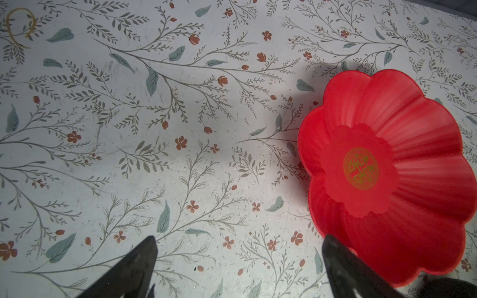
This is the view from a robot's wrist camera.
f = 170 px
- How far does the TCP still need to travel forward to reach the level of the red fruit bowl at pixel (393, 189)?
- ~0.141m
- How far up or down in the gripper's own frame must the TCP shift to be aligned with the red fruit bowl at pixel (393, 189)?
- down by 0.081m
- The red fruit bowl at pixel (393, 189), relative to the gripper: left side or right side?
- right
